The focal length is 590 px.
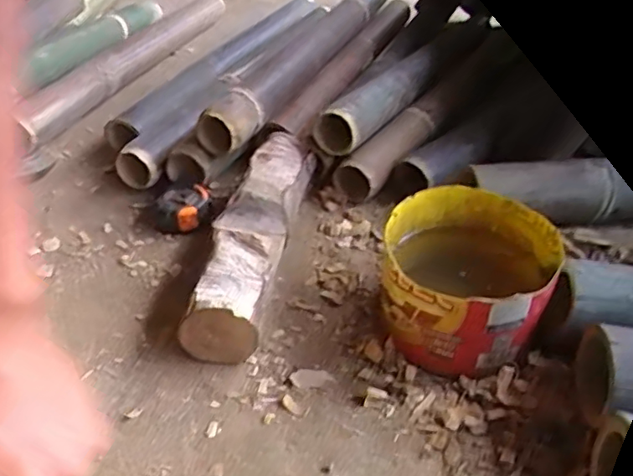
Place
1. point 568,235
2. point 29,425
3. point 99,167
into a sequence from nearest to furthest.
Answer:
1. point 29,425
2. point 568,235
3. point 99,167

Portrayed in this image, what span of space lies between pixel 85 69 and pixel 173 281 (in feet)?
1.55

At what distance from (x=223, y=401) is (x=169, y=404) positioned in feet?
0.14

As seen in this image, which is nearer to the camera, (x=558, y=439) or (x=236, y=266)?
(x=558, y=439)

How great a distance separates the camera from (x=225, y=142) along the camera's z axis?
2.193 ft

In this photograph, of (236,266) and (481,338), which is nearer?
(481,338)

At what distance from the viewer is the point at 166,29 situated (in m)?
1.07

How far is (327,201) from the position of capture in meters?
0.69

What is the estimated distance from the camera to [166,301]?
569 mm

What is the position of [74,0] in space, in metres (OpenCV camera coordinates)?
(-0.416, -0.407, 1.012)

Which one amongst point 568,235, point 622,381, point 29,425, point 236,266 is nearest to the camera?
point 29,425

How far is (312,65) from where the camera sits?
76.4cm

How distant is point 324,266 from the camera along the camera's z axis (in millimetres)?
601

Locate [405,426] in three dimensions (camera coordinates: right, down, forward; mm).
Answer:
(69, 146, 458)

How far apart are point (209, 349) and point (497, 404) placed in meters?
0.24

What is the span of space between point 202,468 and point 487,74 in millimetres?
623

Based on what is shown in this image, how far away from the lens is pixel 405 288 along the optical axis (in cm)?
46.4

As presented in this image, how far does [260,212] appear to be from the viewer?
0.59m

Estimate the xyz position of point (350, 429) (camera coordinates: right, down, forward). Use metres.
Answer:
(0.026, 0.148, 0.455)

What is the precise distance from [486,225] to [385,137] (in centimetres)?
20.2

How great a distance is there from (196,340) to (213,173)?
0.808 feet

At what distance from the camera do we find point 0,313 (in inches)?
9.25

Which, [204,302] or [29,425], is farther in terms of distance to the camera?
[204,302]
